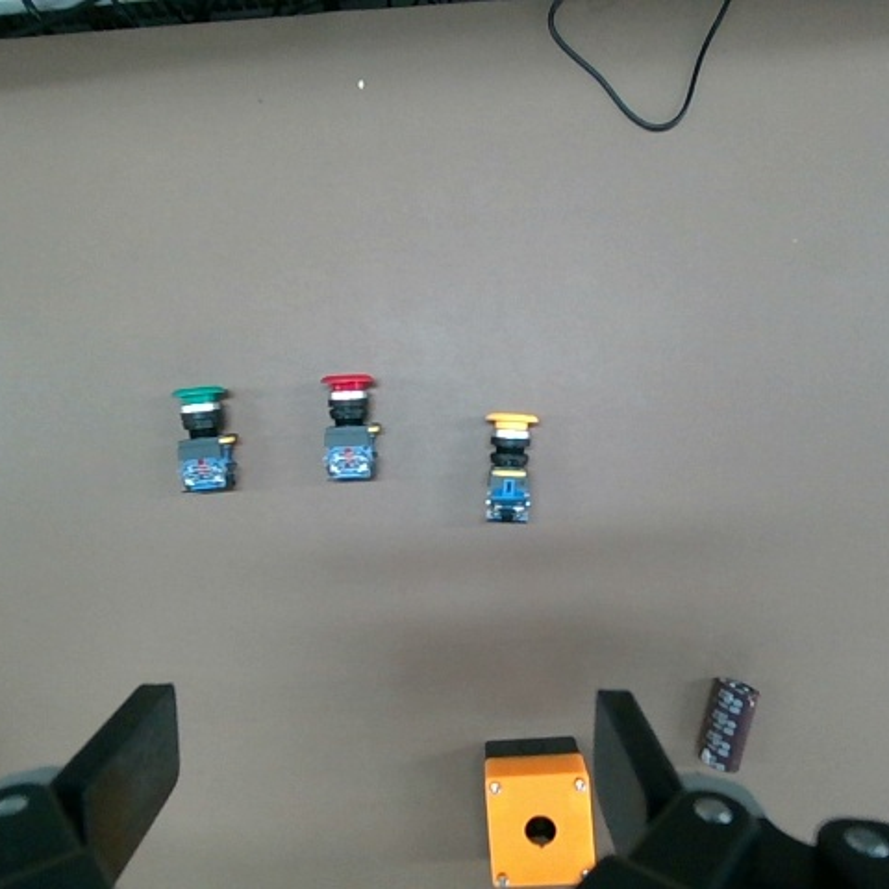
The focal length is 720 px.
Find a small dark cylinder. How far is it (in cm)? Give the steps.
Location: (728, 721)
Endpoints: (702, 718), (748, 731)
Size in pixels = √((748 - 702)² + (731 - 718)²) = 48 px
Actual size ≈ 3.3 cm
Depth = focal length × actual size / size in pixels = 720 × 3.3 / 48 = 49.5 cm
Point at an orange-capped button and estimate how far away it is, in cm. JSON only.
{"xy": [506, 467], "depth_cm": 52.2}
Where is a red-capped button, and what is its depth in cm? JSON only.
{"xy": [347, 432], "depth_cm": 52.8}
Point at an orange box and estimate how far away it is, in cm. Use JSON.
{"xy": [539, 834], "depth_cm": 50.3}
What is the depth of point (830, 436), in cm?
53.8
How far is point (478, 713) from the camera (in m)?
0.56
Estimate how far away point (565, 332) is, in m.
0.55
